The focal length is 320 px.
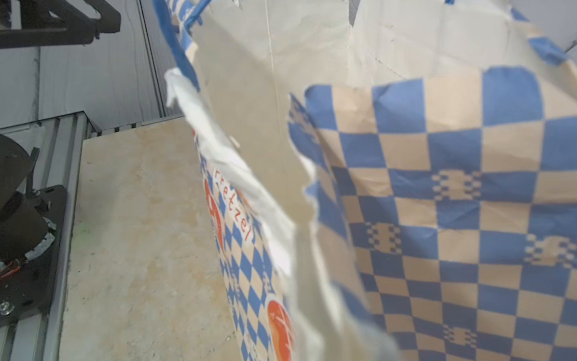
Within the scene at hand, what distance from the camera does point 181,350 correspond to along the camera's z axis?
333mm

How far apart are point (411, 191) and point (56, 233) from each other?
48.1cm

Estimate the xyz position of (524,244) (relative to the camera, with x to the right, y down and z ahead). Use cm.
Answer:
(6.8, 1.7, 8.5)

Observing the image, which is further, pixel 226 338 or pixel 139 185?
pixel 139 185

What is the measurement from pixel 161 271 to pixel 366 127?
0.371m

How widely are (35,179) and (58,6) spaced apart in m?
0.385

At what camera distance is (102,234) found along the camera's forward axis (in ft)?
1.464

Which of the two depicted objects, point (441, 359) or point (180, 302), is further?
point (180, 302)

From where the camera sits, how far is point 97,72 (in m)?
0.612

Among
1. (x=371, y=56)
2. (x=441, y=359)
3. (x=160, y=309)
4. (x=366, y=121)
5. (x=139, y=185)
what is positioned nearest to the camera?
(x=366, y=121)

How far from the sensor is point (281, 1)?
0.776 ft

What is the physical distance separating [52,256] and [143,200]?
11.5 cm

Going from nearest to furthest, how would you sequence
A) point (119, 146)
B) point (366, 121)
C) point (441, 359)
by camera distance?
point (366, 121), point (441, 359), point (119, 146)

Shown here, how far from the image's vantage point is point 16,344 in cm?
35.8

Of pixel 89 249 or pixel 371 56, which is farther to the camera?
pixel 89 249

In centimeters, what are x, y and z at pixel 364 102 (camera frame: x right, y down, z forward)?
(2.0, -1.9, 8.5)

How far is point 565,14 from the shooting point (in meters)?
0.436

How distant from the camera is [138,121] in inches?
25.51

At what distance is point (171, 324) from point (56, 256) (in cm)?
17.8

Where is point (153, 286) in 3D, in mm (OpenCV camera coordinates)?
(-151, 113, 386)

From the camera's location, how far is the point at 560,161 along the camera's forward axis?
70 millimetres

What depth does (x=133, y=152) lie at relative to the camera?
0.559m

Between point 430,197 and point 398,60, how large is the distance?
0.143 meters
